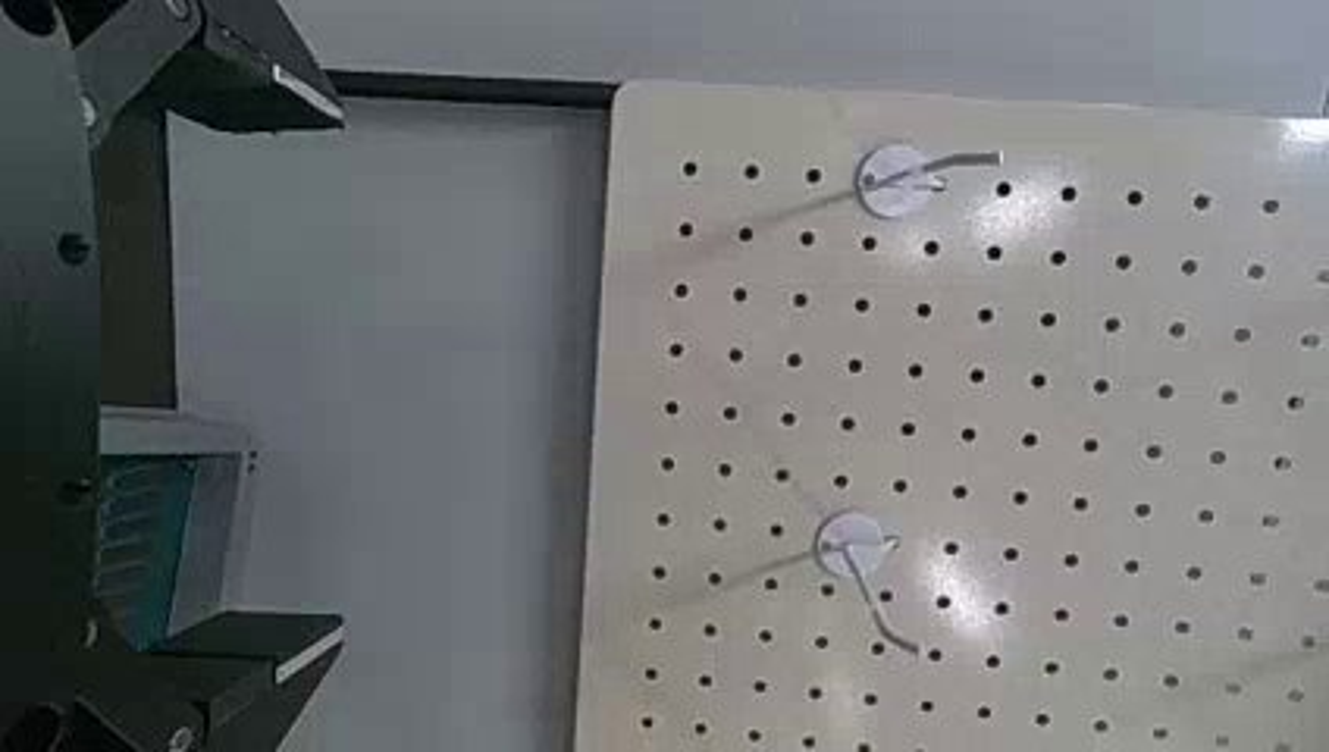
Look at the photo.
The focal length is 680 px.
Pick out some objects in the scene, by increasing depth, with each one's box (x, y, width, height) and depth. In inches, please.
1. white metal hook: [856, 144, 147, 75]; 12.3 in
2. beige pegboard: [577, 85, 752, 667]; 13.0 in
3. white metal hook: [815, 511, 107, 144]; 13.4 in

